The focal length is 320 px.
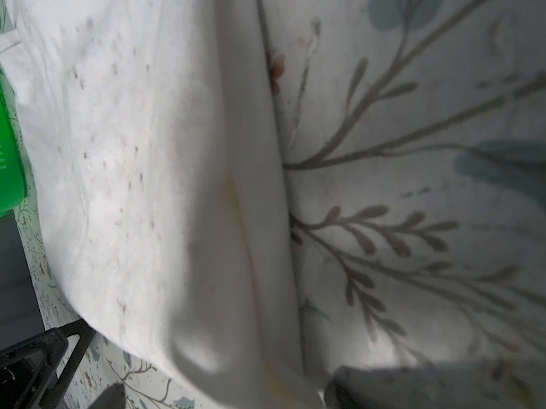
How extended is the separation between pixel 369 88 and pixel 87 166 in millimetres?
129

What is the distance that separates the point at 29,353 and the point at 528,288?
246 mm

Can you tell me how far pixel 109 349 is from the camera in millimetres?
243

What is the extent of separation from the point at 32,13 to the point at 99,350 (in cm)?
25.3

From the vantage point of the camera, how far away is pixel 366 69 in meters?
0.073

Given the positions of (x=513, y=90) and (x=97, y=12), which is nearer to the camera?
(x=513, y=90)

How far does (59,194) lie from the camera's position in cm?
19.6

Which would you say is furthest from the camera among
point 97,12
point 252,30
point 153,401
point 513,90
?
point 153,401

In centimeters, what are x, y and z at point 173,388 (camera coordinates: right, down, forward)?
(-5.7, 10.0, 17.1)

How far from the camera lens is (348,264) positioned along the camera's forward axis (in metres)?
0.084

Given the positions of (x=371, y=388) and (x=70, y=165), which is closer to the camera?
(x=371, y=388)

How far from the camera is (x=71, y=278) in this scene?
7.41 inches

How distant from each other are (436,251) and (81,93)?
147 mm

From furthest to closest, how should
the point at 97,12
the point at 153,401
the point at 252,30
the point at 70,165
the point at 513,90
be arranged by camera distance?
the point at 153,401 → the point at 70,165 → the point at 97,12 → the point at 252,30 → the point at 513,90

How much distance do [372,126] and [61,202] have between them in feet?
0.665

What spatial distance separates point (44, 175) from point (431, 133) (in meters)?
0.237

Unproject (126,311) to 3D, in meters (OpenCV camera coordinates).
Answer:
(-0.063, 0.043, 0.127)

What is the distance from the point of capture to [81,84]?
13.3 centimetres

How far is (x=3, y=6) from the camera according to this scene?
0.258m

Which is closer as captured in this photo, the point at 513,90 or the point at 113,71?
the point at 513,90

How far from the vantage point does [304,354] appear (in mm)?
100

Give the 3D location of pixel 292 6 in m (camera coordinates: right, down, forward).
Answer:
(0.004, -0.045, 0.081)

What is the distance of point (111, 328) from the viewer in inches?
5.72
